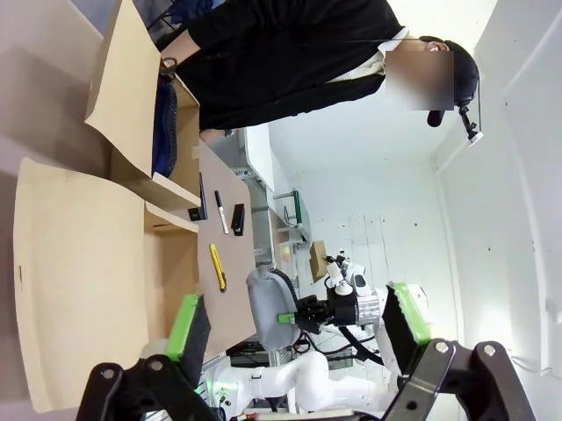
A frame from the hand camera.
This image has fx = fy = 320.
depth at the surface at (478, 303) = 243 centimetres.
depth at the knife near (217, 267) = 87 centimetres.
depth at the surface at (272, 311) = 71 centimetres.
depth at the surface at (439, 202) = 326 centimetres.
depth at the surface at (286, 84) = 80 centimetres.
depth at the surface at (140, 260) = 39 centimetres.
